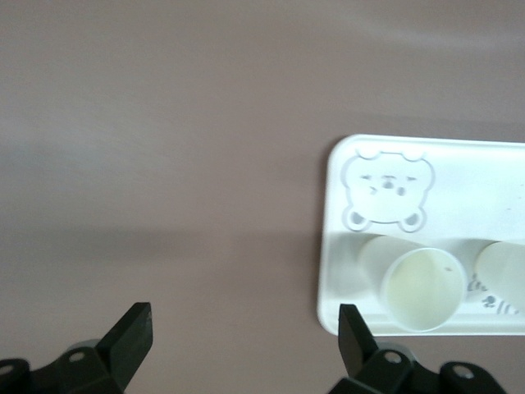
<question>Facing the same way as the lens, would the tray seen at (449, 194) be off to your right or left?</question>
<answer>right</answer>
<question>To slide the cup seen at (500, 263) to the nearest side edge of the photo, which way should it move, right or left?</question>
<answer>right</answer>
